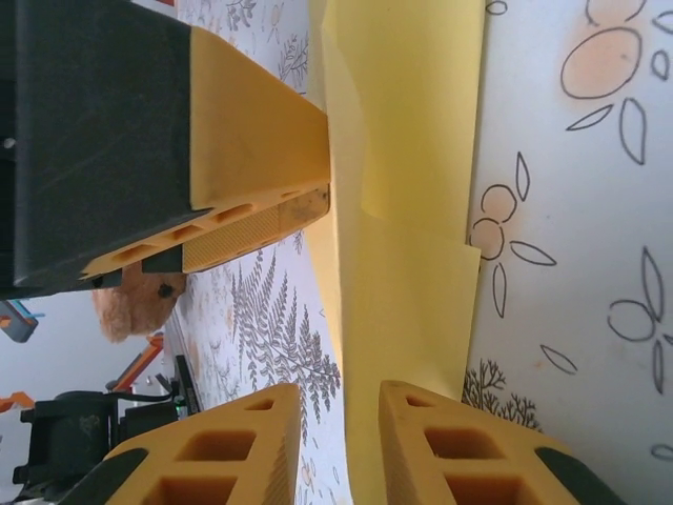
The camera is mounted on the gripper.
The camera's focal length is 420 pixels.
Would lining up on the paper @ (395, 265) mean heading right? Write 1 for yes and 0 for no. 1
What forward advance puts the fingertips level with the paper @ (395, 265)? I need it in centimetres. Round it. About 3 centimetres, forward only.
